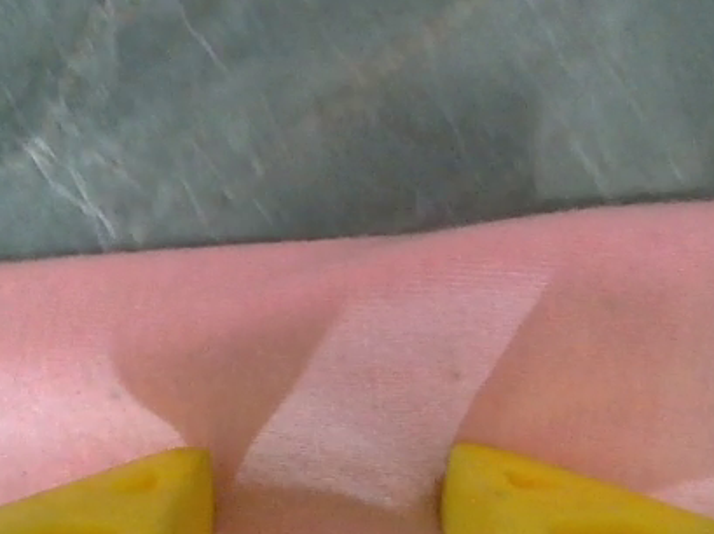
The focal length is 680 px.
> What is the lateral distance, with direction, from the gripper tips to the pink cloth located at <679, 353>?
1.7 inches to the right
> Which vertical adjustment, up or down in the camera picture, aims the jaws straight at the pink cloth located at <679, 353>?
up
> i need the depth for the pink cloth located at <679, 353>
3.3 inches
